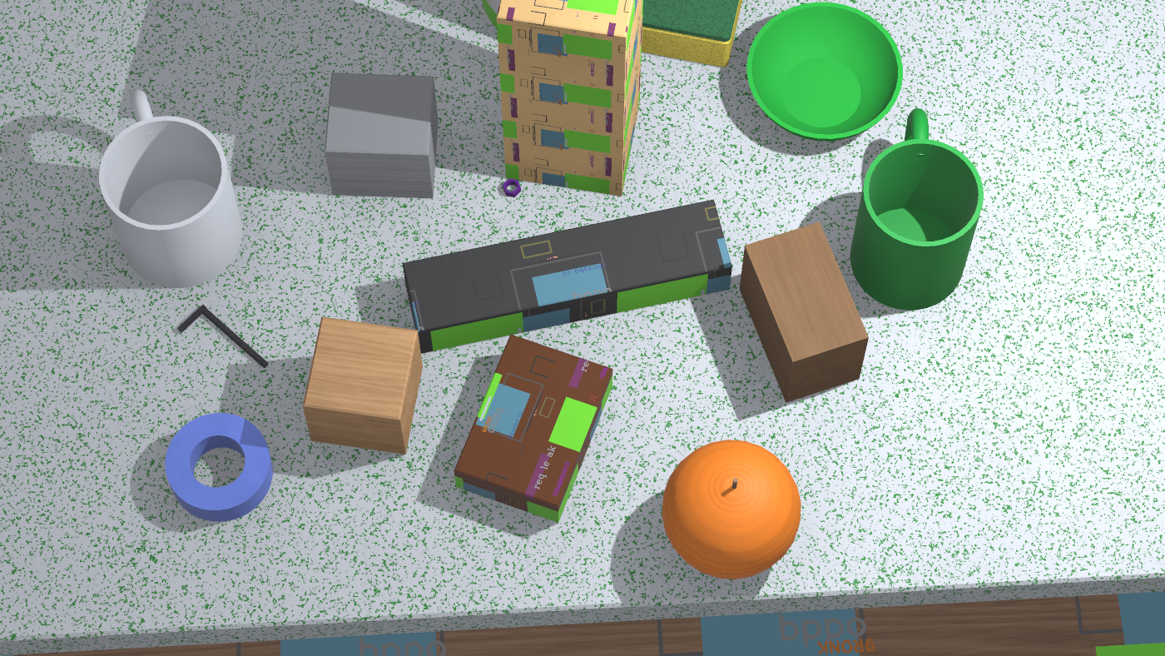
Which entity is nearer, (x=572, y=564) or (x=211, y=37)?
(x=572, y=564)

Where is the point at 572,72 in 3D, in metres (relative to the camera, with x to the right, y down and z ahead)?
(-0.005, -0.143, 1.560)

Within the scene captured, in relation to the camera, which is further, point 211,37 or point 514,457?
point 211,37

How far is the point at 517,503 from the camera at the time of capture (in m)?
1.601

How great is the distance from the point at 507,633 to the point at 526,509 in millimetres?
680

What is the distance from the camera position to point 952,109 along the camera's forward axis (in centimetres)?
171.5

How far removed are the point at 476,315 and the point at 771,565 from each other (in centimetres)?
22.7

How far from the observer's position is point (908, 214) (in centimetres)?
168.1

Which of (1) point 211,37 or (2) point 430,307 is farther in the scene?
(1) point 211,37

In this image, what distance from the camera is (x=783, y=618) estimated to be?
2272mm

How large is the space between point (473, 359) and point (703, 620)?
0.682 metres

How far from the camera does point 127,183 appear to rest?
166.1 cm

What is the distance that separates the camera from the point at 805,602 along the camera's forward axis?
5.245 ft

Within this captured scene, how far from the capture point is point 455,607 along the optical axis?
1586 millimetres

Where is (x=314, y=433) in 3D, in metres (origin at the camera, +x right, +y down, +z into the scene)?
(-0.155, 0.061, 1.613)

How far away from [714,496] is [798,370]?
4.08 inches

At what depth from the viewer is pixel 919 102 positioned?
5.632ft

